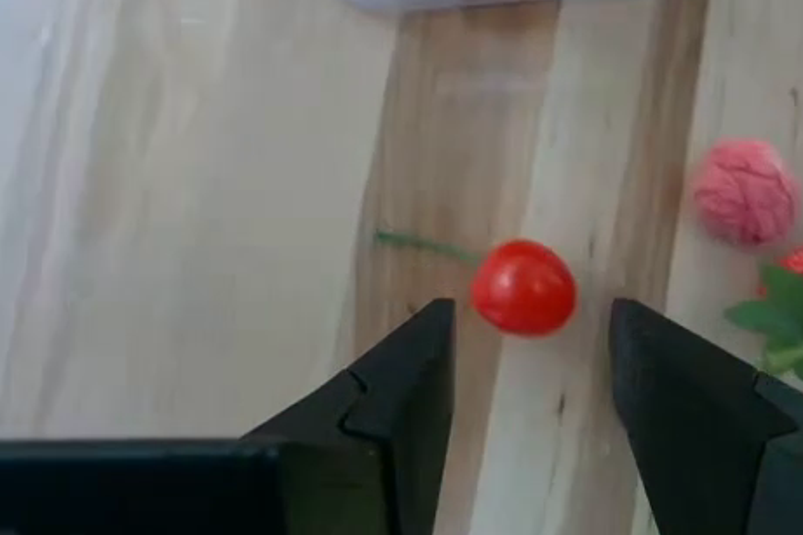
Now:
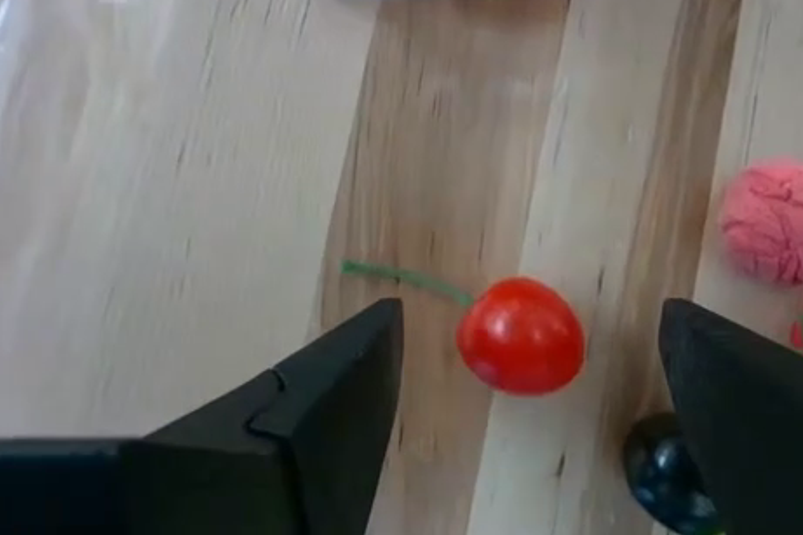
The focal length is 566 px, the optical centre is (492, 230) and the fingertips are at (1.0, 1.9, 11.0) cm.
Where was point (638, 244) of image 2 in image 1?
[623, 213]
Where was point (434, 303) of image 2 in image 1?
[450, 265]
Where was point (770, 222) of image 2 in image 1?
[733, 189]
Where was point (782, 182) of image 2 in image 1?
[742, 155]
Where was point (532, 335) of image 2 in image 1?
[533, 287]
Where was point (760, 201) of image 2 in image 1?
[724, 172]
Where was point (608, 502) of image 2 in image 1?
[605, 430]
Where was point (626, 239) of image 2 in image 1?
[613, 210]
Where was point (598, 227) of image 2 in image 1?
[588, 200]
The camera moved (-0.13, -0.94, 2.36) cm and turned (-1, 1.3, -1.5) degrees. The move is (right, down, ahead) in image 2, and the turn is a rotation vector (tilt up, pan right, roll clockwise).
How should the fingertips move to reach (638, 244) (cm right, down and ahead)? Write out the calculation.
Same point in image 1: (623, 213)
Lens distortion: small
Corrected for the turn = (623, 213) rotated by (1, -1.3, 1.5) degrees = (610, 206)
Parallax in y = 206 - 244 = -38 px
Pixels from centre = 206 - 230 = -24 px
Depth = (focal length * move down - pixels from centre * move ahead) / parallax = (566 * (-0.94) - (-24) * 2.36) / (-38) = (-532.04 - (-56.64)) / (-38) = -475.4 / (-38) = 12.5 cm
Right of the camera = (x - centre x) * depth / focal length = (638 - 492) * 12.5 / 566 = 3.2 cm
Down from the camera = (y - centre y) * depth / focal length = (244 - 230) * 12.5 / 566 = 0.3 cm
Offset = (right, down, depth) - fingertips = (3.2, 0.3, 12.5) - (1.0, 1.9, 11.0) = (2.2, -1.6, 1.5) cm
Between the fingers? no
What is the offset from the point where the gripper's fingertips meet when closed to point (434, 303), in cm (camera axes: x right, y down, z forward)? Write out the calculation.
Same point in image 1: (450, 265)
Lens distortion: small
Corrected for the turn = (450, 265) rotated by (1, -1.3, 1.5) degrees = (436, 254)
Parallax in y = 254 - 303 = -49 px
Pixels from centre = 254 - 230 = 24 px
Depth = (focal length * move down - pixels from centre * move ahead) / parallax = (566 * (-0.94) - 24 * 2.36) / (-49) = (-532.04 - 56.64) / (-49) = -588.68 / (-49) = 12.0 cm
Right of the camera = (x - centre x) * depth / focal length = (434 - 492) * 12.0 / 566 = -1.2 cm
Down from the camera = (y - centre y) * depth / focal length = (303 - 230) * 12.0 / 566 = 1.5 cm
Offset = (right, down, depth) - fingertips = (-1.2, 1.5, 12.0) - (1.0, 1.9, 11.0) = (-2.2, -0.4, 1.0) cm
Between the fingers? maybe
